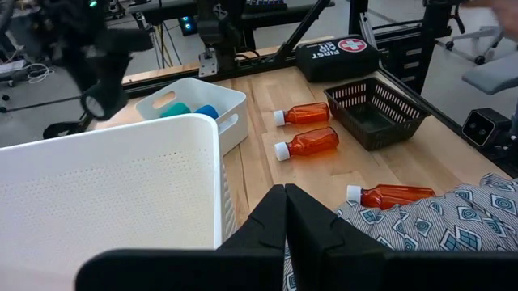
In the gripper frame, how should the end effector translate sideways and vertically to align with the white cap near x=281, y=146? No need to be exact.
It's 2 cm right and 9 cm down.

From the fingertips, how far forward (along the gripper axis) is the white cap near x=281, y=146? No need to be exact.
Close to 31 cm.

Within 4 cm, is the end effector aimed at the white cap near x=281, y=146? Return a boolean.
False

